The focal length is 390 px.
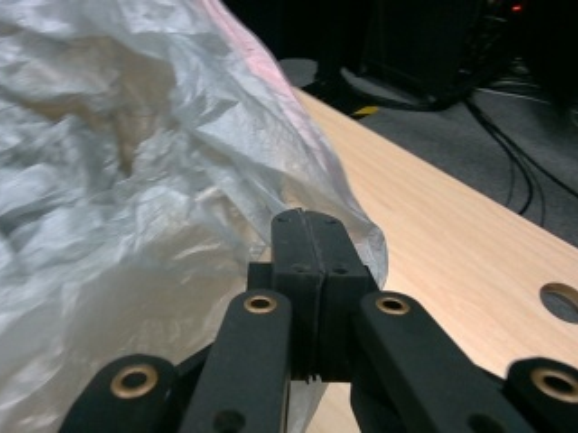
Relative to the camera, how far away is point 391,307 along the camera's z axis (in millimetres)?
75

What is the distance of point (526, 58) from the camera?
185.5 centimetres

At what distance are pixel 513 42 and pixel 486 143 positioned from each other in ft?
2.146

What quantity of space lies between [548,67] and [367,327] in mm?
2030

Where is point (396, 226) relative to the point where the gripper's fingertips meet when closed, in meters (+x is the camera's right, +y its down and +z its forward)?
(0.131, 0.006, 0.386)

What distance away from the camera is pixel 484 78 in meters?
1.856

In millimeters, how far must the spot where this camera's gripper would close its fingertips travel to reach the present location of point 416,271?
372

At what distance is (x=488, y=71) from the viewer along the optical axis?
6.061 feet

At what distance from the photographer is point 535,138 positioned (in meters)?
1.666

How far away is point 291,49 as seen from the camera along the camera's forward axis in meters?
1.799

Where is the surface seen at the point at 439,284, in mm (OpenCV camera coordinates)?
(166, 75, 442)

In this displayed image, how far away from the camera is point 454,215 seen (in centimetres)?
51.3

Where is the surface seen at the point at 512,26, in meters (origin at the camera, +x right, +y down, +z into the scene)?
(1.028, -0.881, 1.857)

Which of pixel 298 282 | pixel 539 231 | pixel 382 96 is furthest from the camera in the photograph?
pixel 382 96

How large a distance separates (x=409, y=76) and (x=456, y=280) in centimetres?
155.2

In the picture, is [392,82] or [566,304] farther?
[392,82]

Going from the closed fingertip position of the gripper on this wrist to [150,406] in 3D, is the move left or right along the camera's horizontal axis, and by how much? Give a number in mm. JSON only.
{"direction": "left", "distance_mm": 21}

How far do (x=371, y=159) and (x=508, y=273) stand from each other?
0.776ft

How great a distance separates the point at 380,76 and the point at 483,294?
1.630 m

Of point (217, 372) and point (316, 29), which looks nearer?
point (217, 372)

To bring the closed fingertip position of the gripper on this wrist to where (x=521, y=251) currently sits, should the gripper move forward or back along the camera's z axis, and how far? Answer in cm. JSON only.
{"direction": "forward", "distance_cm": 36.2}

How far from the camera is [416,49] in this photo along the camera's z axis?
169.2 cm

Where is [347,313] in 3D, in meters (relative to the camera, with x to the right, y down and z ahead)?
(0.012, 0.020, 0.082)

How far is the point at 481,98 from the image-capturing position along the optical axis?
73.43 inches

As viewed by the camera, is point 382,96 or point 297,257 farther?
point 382,96

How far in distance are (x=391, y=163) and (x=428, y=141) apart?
116.5 centimetres

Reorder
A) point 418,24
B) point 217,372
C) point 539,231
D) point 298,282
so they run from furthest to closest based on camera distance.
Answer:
point 418,24, point 539,231, point 298,282, point 217,372
